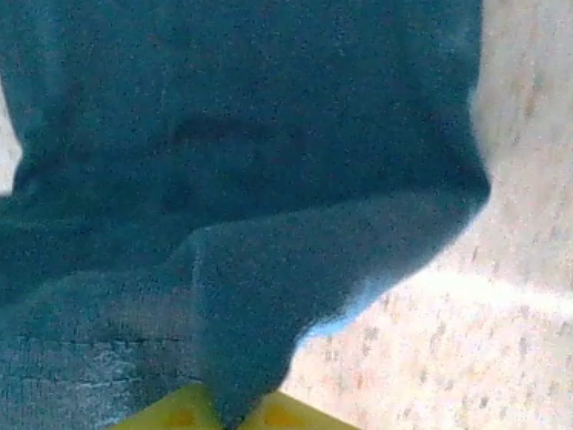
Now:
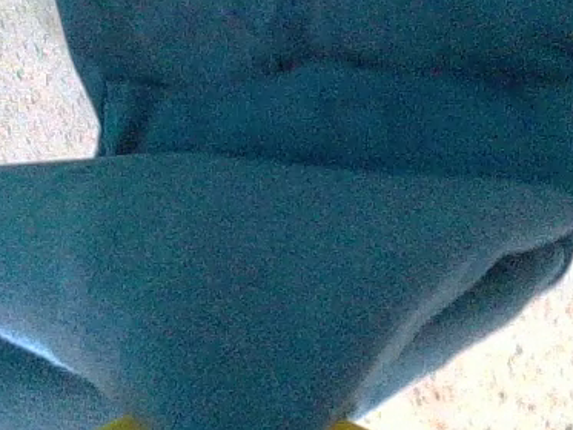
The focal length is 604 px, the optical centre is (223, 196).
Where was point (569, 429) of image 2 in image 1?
[483, 403]
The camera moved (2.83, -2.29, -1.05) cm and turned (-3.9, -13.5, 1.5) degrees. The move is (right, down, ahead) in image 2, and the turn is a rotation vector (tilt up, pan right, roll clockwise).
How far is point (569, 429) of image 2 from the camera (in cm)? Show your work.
Same point in image 1: (483, 403)
Lens distortion: small
Corrected for the turn = (483, 403) rotated by (3.9, 13.5, -1.5) degrees = (672, 375)
Parallax in x = 672 - 569 = 103 px
Pixels from centre = 672 - 223 = 449 px
Depth = (focal length * move right - pixels from centre * move ahead) / parallax = (604 * 2.83 - 449 * (-1.05)) / 103 = (1709.32 - (-471.45)) / 103 = 2180.77 / 103 = 21.2 cm
